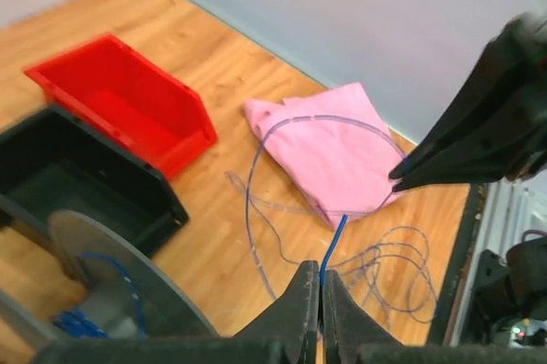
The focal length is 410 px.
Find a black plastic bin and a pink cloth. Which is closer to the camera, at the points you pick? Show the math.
Black plastic bin: pixel (50, 168), depth ~ 45.7 cm
Pink cloth: pixel (337, 159), depth ~ 59.8 cm
Compare the depths: 45.7 < 59.8
Answer: black plastic bin
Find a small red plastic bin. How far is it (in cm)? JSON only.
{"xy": [102, 80], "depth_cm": 52.7}
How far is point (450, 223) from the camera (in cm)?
65.6
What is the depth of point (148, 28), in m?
0.641
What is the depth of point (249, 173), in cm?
56.4
